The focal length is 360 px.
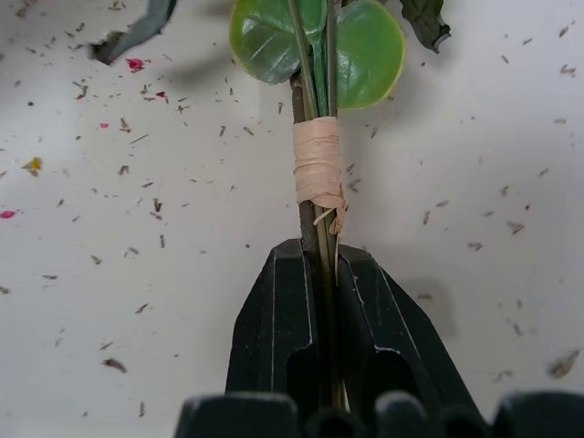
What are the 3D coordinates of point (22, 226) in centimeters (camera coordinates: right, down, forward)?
(-8.5, 0.3, 11.3)

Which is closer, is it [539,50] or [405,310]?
[405,310]

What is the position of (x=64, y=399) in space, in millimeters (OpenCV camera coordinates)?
(-65, 53, 104)

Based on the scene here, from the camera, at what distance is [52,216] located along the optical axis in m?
0.114

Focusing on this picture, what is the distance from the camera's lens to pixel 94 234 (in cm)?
11.4

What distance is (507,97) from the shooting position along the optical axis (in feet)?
0.398

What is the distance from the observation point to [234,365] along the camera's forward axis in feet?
0.201

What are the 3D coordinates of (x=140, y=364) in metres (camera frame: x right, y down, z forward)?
(-0.044, 0.044, 0.106)

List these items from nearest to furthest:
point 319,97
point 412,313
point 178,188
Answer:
point 412,313, point 319,97, point 178,188

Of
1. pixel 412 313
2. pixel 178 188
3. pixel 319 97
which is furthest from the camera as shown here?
pixel 178 188

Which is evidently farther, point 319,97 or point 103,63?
point 103,63

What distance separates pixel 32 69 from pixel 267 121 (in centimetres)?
8.5

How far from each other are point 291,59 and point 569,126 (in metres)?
0.097

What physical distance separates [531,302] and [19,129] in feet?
0.572

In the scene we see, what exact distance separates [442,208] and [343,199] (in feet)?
0.138

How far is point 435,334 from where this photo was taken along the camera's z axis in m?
0.066

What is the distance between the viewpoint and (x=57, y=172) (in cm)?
11.7

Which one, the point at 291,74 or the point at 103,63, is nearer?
the point at 291,74

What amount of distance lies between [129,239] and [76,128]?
4.3 centimetres

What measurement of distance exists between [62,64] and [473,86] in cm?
14.2

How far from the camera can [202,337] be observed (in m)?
0.108

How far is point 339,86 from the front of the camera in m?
0.096

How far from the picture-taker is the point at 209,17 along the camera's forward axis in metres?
0.127
